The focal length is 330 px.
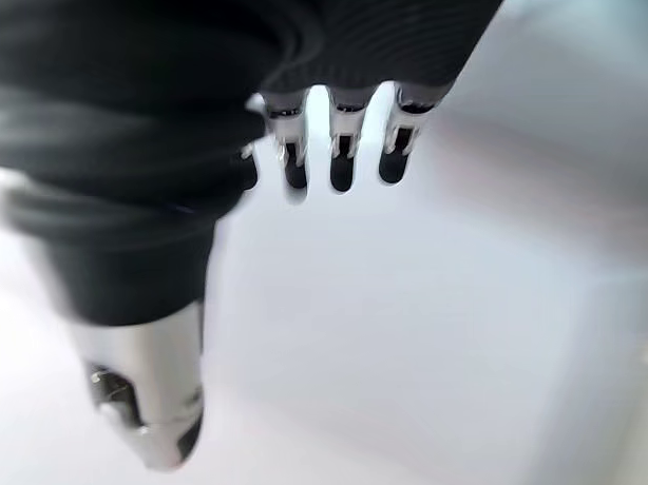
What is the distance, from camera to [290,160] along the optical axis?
14.9 cm

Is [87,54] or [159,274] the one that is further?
[159,274]

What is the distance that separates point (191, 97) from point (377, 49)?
4.0cm

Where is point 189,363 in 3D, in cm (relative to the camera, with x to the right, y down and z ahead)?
(-3.4, 3.1, 8.2)

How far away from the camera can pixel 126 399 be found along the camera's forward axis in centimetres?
7.7

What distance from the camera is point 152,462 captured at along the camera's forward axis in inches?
4.08

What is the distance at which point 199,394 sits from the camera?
0.313 ft

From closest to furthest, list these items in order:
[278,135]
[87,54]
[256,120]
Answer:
[87,54], [256,120], [278,135]

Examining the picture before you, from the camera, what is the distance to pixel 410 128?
0.183 m

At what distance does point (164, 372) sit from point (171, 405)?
0.013m

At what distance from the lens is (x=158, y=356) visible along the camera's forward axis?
73mm

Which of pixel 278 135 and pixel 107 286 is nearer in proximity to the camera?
pixel 107 286

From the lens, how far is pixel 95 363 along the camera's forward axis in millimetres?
72

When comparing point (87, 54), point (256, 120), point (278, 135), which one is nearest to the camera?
point (87, 54)

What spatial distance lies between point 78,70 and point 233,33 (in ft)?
0.074

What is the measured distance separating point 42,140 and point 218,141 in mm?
27

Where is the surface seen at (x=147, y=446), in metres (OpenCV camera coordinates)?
(-0.052, 0.060, 0.092)

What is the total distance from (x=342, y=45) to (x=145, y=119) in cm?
4.1

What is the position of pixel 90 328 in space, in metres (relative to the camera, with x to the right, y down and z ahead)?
(-0.049, 0.018, 0.067)

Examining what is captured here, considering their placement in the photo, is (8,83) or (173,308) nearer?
(8,83)

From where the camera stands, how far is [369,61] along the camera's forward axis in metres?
0.075

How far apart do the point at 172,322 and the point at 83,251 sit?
2.3cm

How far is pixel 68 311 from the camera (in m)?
0.066
